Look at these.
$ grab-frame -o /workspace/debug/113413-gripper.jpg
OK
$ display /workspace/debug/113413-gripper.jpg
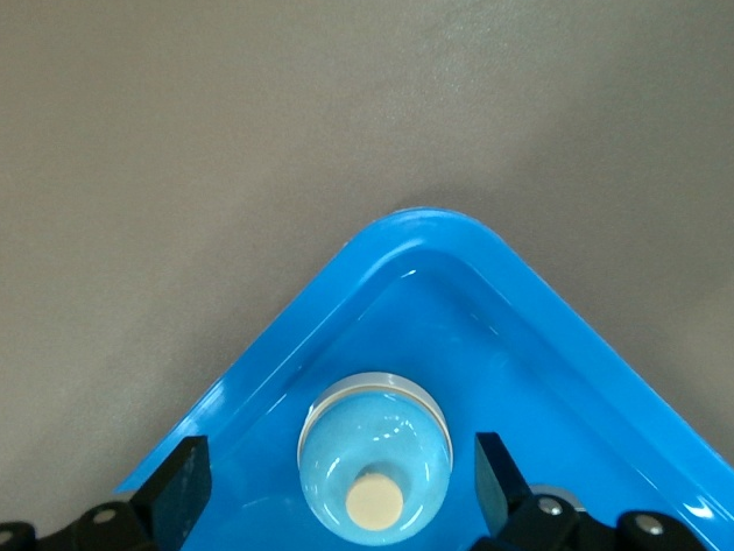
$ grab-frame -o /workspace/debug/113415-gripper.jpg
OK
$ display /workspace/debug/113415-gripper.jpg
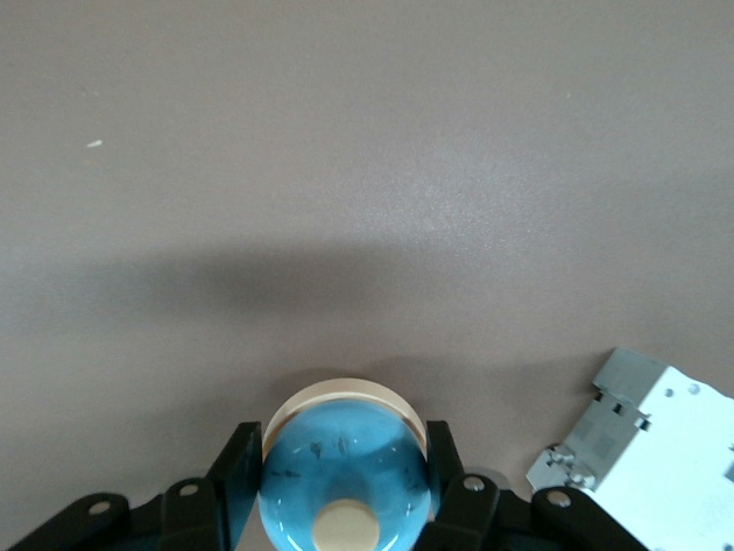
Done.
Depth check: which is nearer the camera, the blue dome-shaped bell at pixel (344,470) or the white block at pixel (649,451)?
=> the blue dome-shaped bell
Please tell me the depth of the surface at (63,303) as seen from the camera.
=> roughly 19.4 centimetres
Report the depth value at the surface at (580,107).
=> roughly 19.2 centimetres
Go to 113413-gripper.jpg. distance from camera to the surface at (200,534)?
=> roughly 20.2 centimetres
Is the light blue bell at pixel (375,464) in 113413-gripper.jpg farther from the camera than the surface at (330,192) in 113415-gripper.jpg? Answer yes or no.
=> no
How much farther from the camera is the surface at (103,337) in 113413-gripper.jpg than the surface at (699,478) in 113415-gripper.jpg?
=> 3.1 centimetres
